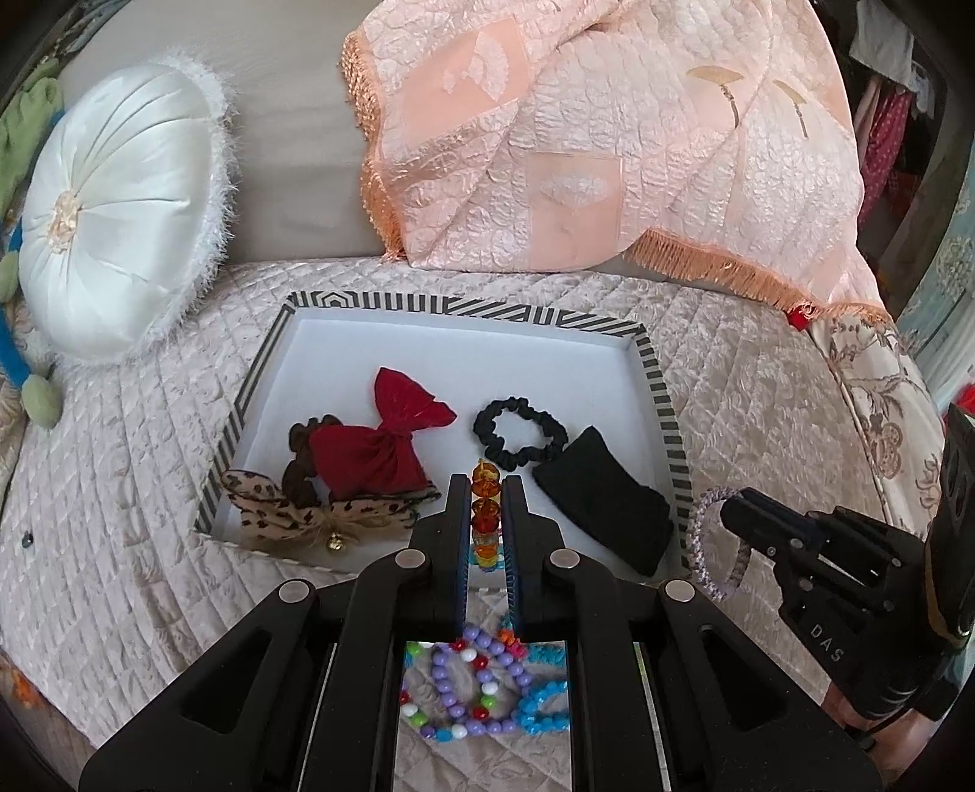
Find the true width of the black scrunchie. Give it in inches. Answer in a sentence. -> To grasp the black scrunchie, the gripper must open about 2.4 inches.
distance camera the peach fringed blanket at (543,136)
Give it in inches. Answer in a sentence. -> The z-distance from the camera to the peach fringed blanket is 12.3 inches.
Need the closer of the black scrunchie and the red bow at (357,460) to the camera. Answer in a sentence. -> In this photo, of the black scrunchie and the red bow at (357,460), the one closer to the camera is the red bow.
